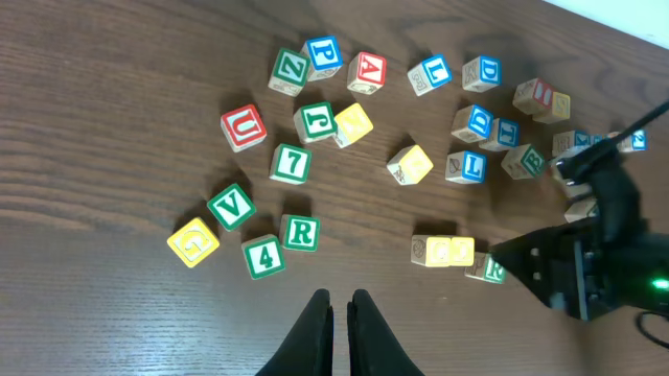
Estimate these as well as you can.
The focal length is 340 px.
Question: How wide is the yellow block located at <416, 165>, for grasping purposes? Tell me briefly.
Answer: 2.9 cm or so.

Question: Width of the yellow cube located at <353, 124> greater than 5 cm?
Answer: no

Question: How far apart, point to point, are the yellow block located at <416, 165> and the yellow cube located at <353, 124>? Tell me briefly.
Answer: approx 7.8 cm

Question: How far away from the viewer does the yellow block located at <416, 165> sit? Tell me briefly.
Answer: Around 34.8 cm.

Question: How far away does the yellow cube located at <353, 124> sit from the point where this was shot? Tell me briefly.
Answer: Roughly 32.6 cm.

